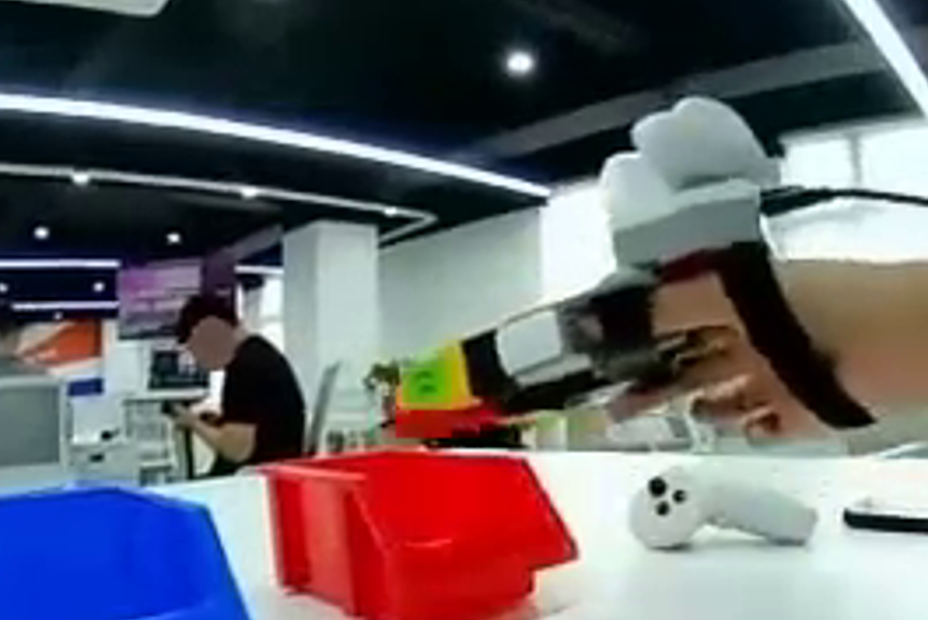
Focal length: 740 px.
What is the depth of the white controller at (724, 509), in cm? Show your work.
Physical size ~ 12.8 cm
Edge pixels: (628, 509), (810, 509)
Apparent size = 810 - 628 = 182 px
Distance = focal length * physical size / apparent size = 740 * 12.8 / 182 = 52.0 cm
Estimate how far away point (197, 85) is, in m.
3.434
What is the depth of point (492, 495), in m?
0.430
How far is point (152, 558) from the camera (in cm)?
30.5
